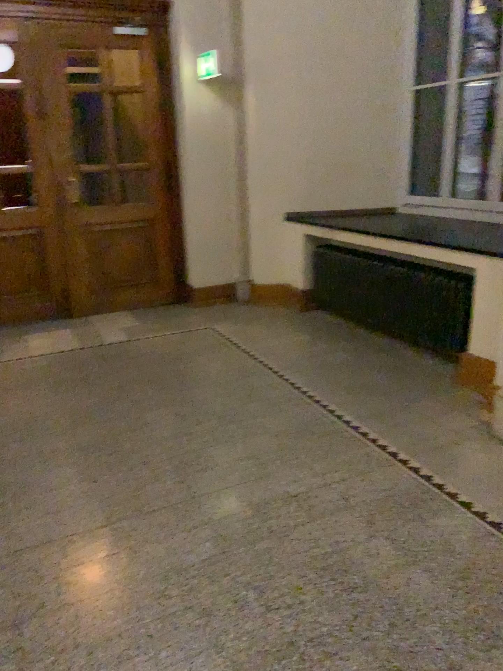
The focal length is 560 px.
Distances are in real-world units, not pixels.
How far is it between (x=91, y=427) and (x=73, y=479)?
1.81 feet

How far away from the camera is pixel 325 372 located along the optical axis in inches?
156

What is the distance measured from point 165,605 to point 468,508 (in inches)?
52.6

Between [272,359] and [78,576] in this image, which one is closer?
[78,576]

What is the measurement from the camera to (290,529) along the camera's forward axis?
232cm

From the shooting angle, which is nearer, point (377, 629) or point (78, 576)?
point (377, 629)

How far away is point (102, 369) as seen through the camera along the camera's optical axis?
162 inches

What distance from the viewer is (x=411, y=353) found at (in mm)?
4242

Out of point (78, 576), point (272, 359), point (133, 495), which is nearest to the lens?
point (78, 576)

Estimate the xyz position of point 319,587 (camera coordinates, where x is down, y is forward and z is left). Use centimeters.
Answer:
(93, 201, -25)

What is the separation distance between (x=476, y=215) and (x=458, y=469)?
298 centimetres

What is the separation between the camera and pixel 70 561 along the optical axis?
2.18 metres

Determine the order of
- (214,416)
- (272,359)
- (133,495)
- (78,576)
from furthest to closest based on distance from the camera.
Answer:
1. (272,359)
2. (214,416)
3. (133,495)
4. (78,576)

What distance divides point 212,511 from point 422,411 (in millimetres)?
1489

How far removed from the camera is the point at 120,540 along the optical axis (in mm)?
2289

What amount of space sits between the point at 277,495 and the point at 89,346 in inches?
103

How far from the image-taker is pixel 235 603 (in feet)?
6.40

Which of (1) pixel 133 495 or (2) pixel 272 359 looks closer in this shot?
(1) pixel 133 495

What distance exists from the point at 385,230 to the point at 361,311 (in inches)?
28.7

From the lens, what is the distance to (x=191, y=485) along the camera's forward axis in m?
2.67

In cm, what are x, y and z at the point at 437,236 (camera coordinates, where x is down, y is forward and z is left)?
(-71, 427, -143)

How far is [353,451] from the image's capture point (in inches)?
114

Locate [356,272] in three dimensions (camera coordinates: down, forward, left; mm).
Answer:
(-482, 4848, -920)
